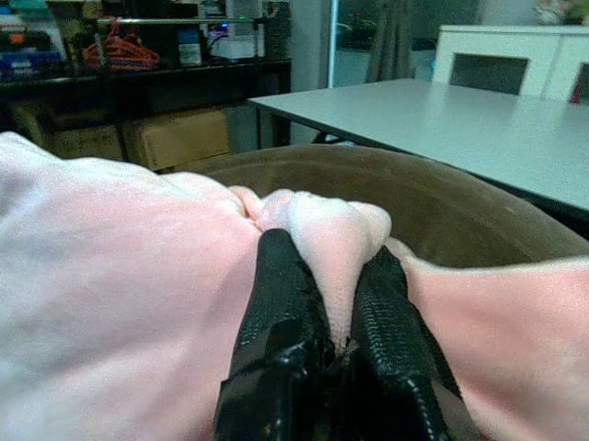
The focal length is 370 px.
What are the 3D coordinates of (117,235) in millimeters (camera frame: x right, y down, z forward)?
(-52, 5, 109)

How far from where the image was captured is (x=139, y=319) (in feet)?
0.331

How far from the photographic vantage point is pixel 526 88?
3.475 feet

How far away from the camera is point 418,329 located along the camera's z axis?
61mm

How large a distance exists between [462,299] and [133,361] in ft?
0.277

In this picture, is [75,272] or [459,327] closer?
[459,327]

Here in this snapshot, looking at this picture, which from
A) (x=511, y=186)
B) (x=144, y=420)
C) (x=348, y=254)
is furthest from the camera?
(x=511, y=186)

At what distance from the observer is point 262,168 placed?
2.179ft

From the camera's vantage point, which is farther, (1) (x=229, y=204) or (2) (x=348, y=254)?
(1) (x=229, y=204)

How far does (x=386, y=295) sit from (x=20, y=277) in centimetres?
10.6

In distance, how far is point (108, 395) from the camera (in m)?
0.097

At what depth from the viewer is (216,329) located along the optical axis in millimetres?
100

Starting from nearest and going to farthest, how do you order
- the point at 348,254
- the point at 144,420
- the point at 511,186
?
the point at 348,254, the point at 144,420, the point at 511,186

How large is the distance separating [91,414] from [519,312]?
107 mm

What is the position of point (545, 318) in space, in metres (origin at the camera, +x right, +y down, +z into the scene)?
(0.052, 0.021, 0.078)

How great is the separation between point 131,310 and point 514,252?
42.7 centimetres

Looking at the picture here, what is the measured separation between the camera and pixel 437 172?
0.541m

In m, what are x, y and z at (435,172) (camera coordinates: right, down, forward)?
(0.205, -0.067, 0.542)

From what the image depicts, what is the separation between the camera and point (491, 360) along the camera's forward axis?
8.0 centimetres

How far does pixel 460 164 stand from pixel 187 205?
56.2 centimetres

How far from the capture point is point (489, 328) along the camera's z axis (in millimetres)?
82

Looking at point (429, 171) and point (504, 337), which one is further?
point (429, 171)
